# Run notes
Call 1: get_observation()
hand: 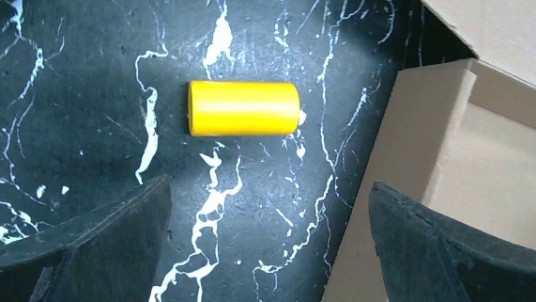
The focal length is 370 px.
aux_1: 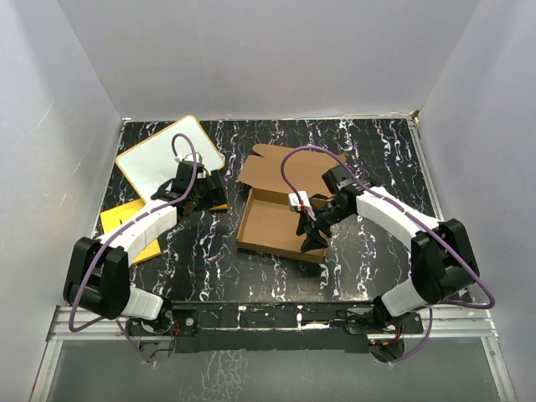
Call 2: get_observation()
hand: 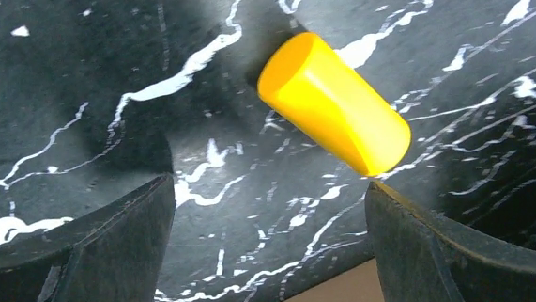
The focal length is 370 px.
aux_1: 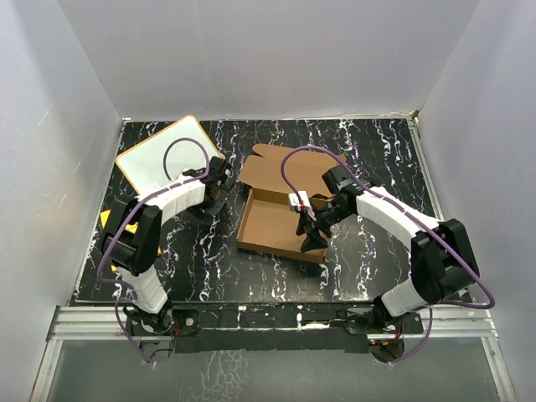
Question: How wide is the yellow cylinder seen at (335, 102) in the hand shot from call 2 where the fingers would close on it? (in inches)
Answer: Around 1.1 in

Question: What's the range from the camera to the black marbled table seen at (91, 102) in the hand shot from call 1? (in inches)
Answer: Around 7.8 in

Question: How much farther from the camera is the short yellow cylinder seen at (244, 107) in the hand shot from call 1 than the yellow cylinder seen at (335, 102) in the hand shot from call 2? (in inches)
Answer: 2.6 in

